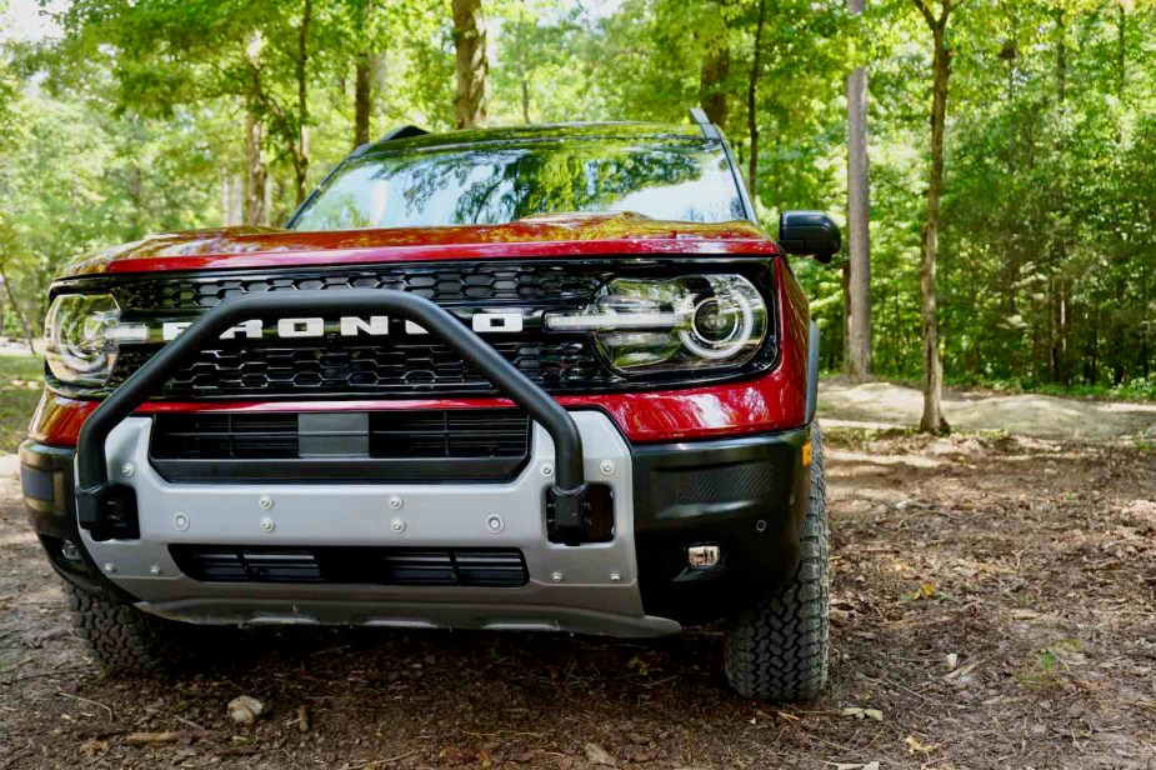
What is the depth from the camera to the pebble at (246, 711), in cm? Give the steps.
Edge pixels: (227, 710), (265, 710)
Actual span across the line of sight ≈ 11.3 cm
Apparent span = 265 - 227 = 38 px
Focal length ≈ 930 px
Depth = focal length * actual span / apparent span = 930 * 11.3 / 38 = 276.6 cm
